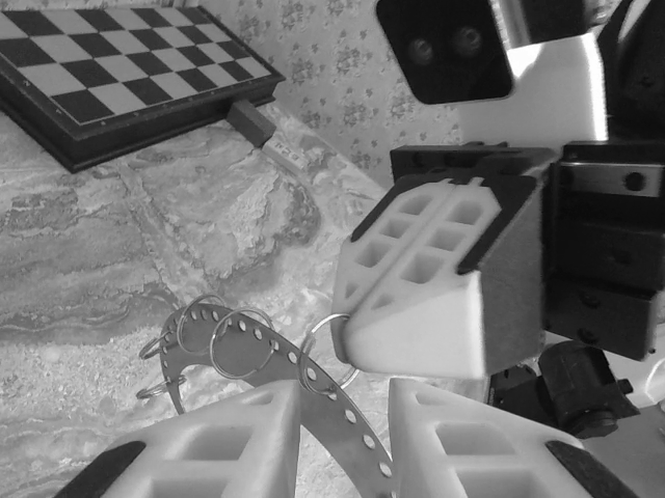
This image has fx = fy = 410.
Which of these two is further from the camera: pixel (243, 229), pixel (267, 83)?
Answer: Pixel (267, 83) is the more distant one.
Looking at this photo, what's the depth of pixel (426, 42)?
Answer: About 13.0 centimeters from the camera.
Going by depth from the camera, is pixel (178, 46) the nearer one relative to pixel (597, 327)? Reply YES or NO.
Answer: NO.
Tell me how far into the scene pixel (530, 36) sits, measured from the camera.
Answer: Estimated at 11.7 centimeters.
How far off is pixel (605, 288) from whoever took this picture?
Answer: It's 13.1 centimeters away.
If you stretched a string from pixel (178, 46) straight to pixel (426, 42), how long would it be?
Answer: Roughly 51.5 centimeters in a straight line.
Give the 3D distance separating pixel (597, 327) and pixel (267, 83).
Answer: Just about 57.8 centimeters.
